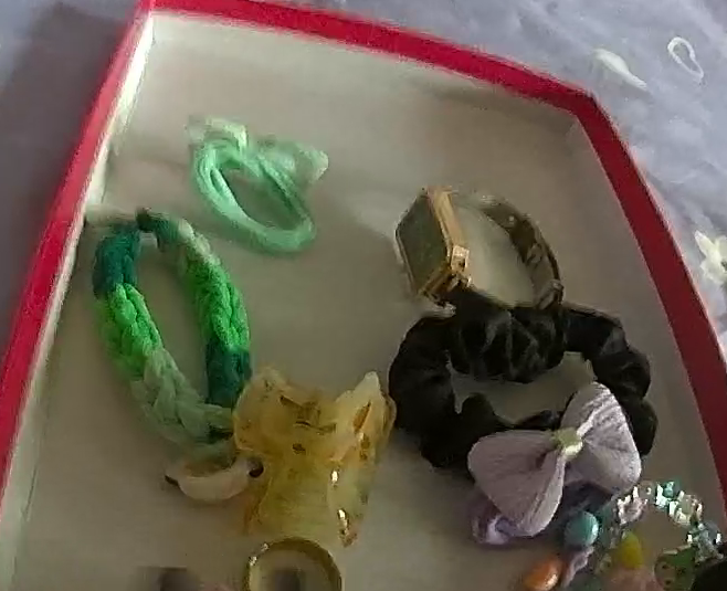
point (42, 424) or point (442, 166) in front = point (42, 424)
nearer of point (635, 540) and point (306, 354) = point (635, 540)
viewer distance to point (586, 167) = 0.30 meters
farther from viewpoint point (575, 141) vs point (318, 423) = point (575, 141)
